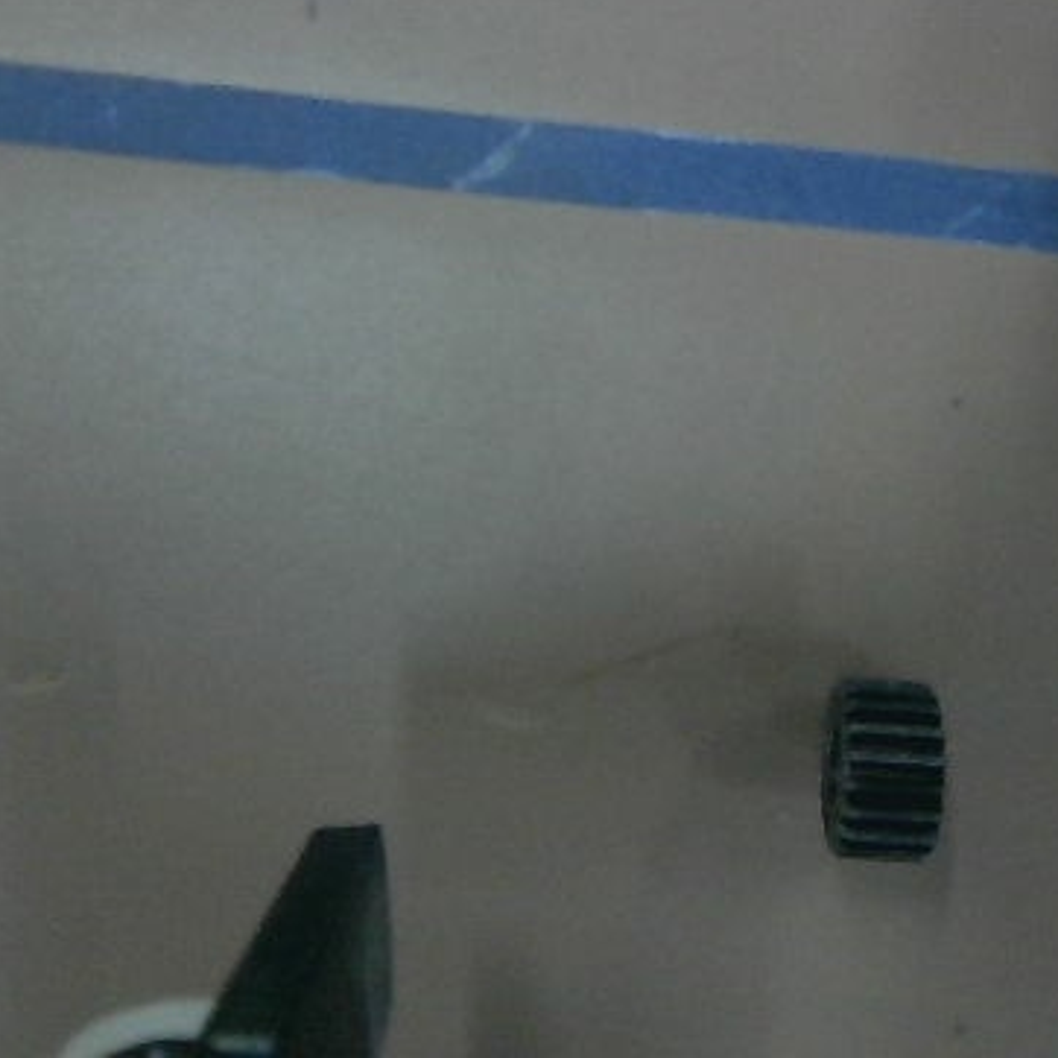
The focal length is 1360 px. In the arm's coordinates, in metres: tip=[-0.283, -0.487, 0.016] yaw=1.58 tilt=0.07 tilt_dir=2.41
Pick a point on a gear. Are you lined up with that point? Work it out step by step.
Gear: pixel (884, 767)
Going straight down, the gripper lands at: (772, 783)
Error right in the image ≈ 0.012 m
Error up in the image ≈ 0.007 m
Image right, in the arm's axes = (cos(yaw), sin(yaw)) = (cos(1.58), sin(1.58)) = (-0.009, 1.000)
Image up, in the arm's axes = (-sin(yaw), cos(yaw)) = (-1.000, -0.009)
Move = error right * image right + error up * image up = 0.012 * (-0.009, 1.000) + 0.007 * (-1.000, -0.009) = (-0.007, 0.012) m
Target = tip + move = (-0.283, -0.487) + (-0.007, 0.012) = (-0.290, -0.475) m
Distance to move = sqrt((-0.007)^2 + 0.012^2) = 0.014 m
Lined up (within 0.02 m)? 0.014 < 0.02, so yes
